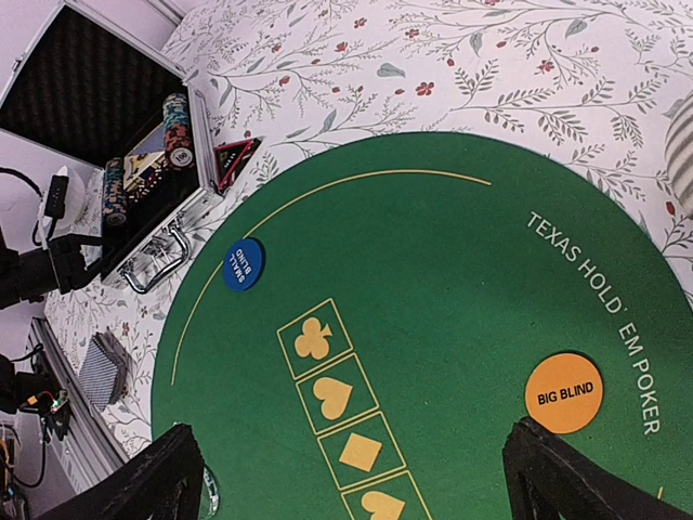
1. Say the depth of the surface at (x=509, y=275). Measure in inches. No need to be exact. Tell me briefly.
Measured from the camera, the surface at (x=509, y=275) is 9in away.
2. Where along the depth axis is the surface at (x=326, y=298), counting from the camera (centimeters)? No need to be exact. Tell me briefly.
In camera coordinates, the surface at (x=326, y=298) has a depth of 28cm.
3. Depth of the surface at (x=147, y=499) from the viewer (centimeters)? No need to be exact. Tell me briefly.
Along the camera's viewing axis, the surface at (x=147, y=499) is 6cm out.
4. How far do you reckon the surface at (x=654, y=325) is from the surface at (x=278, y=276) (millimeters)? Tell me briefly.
The surface at (x=278, y=276) lies at a distance from the surface at (x=654, y=325) of about 279mm.
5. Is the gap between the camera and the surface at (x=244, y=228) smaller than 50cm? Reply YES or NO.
YES.
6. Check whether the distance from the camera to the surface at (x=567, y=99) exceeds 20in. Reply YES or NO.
NO.
